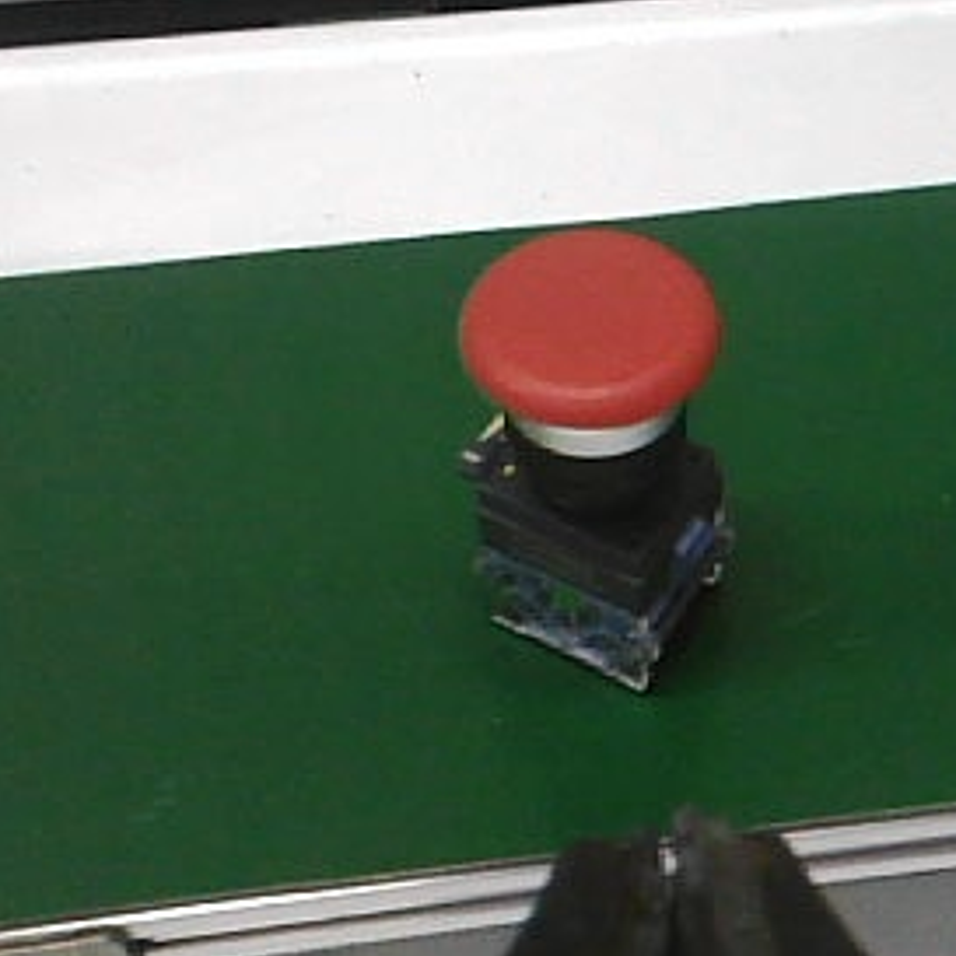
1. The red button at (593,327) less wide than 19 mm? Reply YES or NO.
NO
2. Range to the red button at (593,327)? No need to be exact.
24 cm
